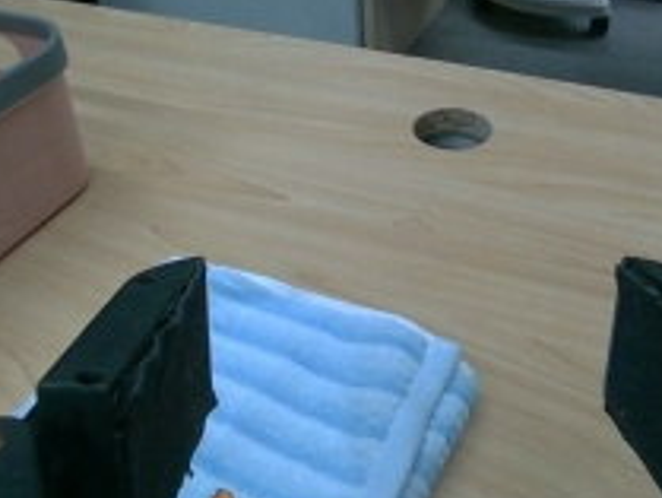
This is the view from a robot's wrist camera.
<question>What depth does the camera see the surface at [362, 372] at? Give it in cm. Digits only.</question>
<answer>26.6</answer>
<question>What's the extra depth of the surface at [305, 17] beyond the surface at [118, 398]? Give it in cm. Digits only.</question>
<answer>149.8</answer>
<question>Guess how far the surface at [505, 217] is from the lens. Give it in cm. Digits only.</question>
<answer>36.2</answer>
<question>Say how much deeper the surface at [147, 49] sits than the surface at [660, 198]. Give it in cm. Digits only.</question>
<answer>18.0</answer>
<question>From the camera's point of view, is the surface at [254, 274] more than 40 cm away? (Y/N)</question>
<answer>N</answer>
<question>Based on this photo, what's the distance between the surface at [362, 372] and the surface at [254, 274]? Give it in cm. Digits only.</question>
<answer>7.3</answer>
